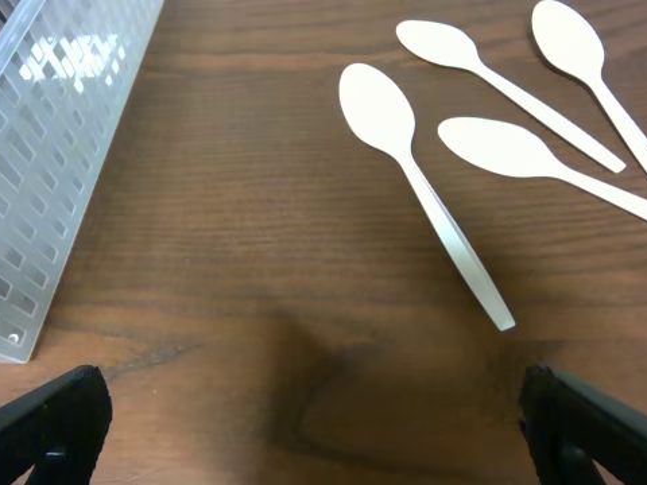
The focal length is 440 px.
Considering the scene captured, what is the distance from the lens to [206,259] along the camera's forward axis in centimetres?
21.5

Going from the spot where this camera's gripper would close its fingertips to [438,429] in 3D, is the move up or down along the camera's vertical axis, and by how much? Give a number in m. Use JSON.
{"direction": "down", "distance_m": 0.039}

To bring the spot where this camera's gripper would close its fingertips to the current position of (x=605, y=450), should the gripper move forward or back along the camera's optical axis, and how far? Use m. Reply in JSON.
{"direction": "back", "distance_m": 0.024}

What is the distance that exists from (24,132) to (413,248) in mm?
182

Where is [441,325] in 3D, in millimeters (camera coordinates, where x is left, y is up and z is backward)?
(-52, -36, -194)

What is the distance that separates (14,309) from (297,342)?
0.402 ft

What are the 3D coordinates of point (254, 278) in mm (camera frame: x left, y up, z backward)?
(33, -17, -209)

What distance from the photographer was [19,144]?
0.180 metres

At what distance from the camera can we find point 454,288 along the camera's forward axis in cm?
20.2

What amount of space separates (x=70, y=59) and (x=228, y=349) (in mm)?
165

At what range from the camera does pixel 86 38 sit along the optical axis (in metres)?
0.226

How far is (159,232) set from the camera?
0.224 m

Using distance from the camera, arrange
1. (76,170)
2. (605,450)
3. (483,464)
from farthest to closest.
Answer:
1. (76,170)
2. (483,464)
3. (605,450)

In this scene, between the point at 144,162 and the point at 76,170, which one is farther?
the point at 144,162

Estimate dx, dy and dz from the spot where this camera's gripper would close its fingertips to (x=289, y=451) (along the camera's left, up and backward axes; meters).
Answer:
(0.010, -0.048, -0.076)

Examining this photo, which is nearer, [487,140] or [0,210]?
[0,210]

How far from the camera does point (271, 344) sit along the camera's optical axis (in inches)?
7.57

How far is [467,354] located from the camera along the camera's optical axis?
7.37 inches

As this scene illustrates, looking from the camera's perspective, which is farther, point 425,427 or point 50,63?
point 50,63

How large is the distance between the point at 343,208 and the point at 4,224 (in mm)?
151

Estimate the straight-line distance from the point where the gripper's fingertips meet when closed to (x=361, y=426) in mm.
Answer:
91

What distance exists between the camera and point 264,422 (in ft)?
0.579

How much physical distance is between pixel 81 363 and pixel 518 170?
235mm

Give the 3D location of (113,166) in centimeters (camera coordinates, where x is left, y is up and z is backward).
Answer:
(12.1, 4.4, -24.8)

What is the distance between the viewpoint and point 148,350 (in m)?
0.193

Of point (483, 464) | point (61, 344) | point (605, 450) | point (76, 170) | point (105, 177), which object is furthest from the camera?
point (105, 177)

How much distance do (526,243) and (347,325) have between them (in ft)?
0.314
